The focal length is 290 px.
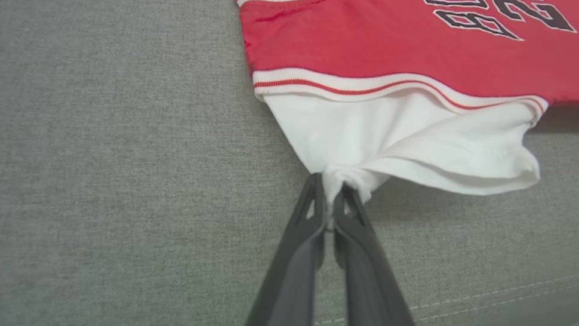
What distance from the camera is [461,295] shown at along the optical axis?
0.457ft

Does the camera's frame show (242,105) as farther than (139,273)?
Yes

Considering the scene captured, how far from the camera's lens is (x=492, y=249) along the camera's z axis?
0.15m

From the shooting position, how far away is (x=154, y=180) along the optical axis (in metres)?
0.14

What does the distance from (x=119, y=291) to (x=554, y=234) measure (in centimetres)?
23.1

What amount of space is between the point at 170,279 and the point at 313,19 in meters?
0.17

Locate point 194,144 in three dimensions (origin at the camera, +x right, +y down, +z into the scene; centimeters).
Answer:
(-4.8, -1.0, 15.4)

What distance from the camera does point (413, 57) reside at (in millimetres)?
184

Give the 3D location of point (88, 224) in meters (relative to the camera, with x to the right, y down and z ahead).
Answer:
(-0.089, 0.027, 0.135)

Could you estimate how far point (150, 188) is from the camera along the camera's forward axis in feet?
0.47

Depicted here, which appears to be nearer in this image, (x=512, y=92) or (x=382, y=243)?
(x=382, y=243)

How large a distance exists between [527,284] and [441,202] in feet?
0.22

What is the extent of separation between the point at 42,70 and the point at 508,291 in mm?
277

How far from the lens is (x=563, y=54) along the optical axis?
21.1cm

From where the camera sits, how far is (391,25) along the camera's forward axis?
199mm

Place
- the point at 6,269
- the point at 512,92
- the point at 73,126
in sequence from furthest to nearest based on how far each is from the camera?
the point at 512,92 > the point at 73,126 > the point at 6,269

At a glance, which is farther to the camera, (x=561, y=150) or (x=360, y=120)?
(x=561, y=150)

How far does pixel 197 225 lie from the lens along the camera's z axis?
140mm

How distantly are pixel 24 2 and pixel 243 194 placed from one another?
0.18 meters

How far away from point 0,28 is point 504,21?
1.160 feet

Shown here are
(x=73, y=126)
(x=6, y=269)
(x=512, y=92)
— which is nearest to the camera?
(x=6, y=269)

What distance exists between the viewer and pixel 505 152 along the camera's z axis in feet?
0.40

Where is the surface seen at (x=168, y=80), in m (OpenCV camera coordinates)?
(-0.067, -0.046, 0.167)
